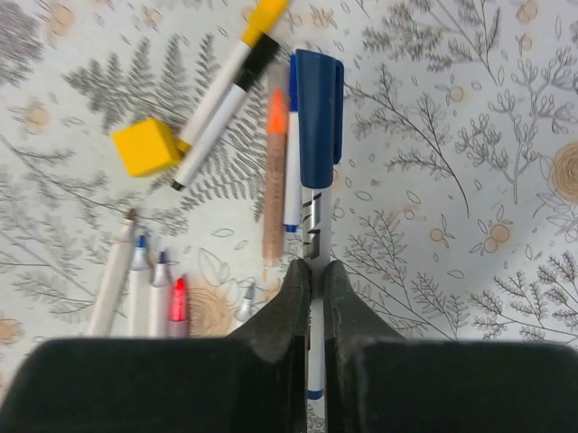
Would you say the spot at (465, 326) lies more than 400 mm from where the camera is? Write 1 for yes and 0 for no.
0

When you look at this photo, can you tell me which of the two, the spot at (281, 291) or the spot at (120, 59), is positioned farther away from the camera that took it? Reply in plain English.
That would be the spot at (120, 59).

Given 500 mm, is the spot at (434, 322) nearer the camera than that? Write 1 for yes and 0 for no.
1

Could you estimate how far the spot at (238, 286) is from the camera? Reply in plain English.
Estimated at 250 mm.

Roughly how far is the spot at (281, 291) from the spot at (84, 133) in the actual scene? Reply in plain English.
Somewhere around 193 mm.

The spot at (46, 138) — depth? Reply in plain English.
It's 244 mm away.

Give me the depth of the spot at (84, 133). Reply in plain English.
The camera is 244 mm from the spot at (84, 133).

